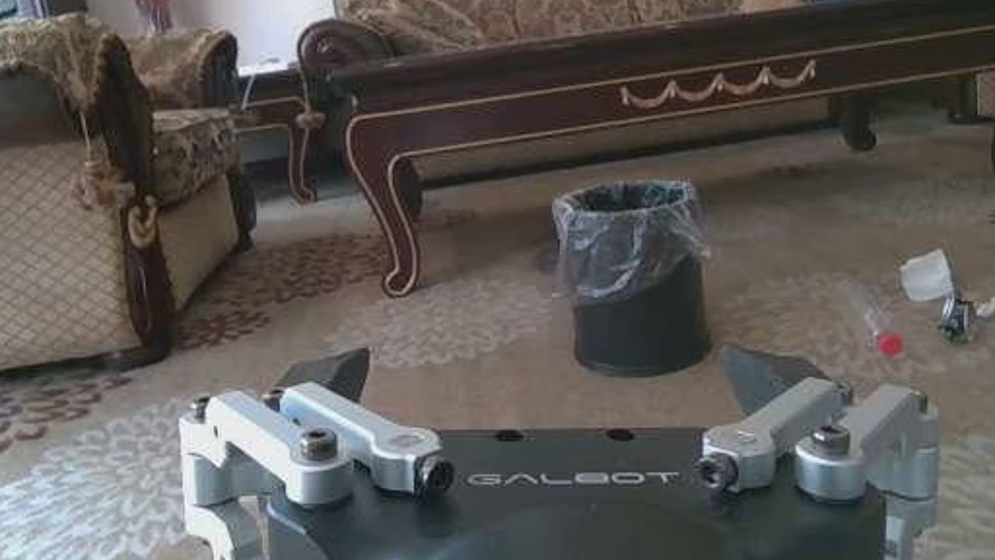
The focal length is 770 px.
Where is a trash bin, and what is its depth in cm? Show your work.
Pixel: (632, 259)
Edges: (559, 285), (701, 274)
Size in pixels = √((701 - 559)² + (285 - 274)²) = 142 px
Real size ≈ 21.6 cm
Depth = focal length · real size / size in pixels = 770 · 21.6 / 142 = 117.1 cm
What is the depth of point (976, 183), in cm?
194.9
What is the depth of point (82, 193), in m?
1.276
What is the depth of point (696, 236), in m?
1.122
